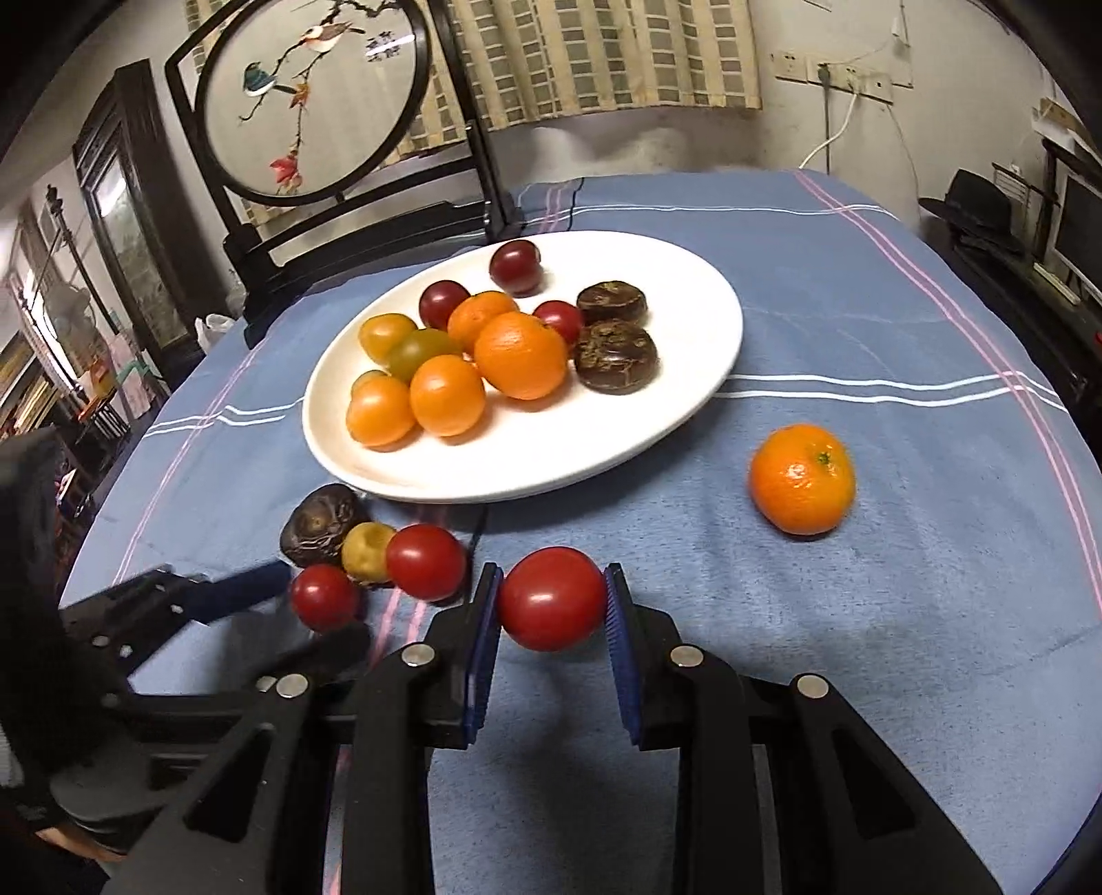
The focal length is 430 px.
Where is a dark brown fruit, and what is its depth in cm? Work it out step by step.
Position in the image: (614, 352)
Edges: (573, 357), (658, 357)
Apparent size = 658 - 573 = 85 px
Physical size: about 4.2 cm
Distance = focal length * physical size / apparent size = 430 * 4.2 / 85 = 21.2 cm
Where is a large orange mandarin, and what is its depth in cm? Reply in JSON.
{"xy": [801, 474], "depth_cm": 13.2}
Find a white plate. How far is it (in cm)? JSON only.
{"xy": [522, 451], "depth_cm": 19.4}
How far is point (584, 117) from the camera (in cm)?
75.8
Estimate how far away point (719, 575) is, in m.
0.141
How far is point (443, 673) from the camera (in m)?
0.074
